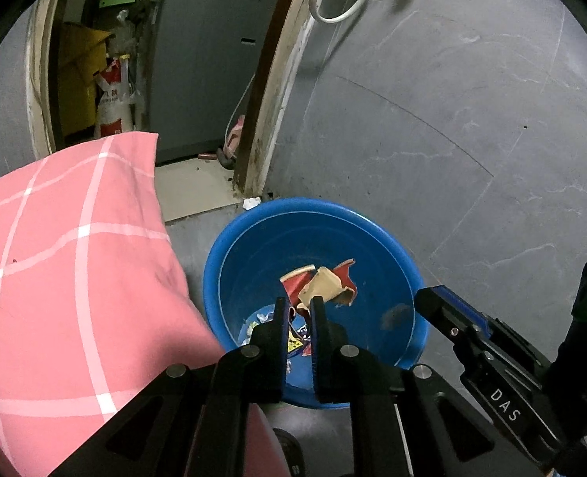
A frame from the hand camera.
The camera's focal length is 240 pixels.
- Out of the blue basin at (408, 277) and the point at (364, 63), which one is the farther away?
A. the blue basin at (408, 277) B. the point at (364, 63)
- B. the point at (364, 63)
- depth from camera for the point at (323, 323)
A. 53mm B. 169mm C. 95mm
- C. 95mm
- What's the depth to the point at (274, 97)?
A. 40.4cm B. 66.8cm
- B. 66.8cm
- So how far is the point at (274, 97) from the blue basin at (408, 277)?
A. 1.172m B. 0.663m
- B. 0.663m
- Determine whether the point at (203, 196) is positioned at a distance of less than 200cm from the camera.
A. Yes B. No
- A. Yes
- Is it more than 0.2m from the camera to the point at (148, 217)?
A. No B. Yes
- A. No
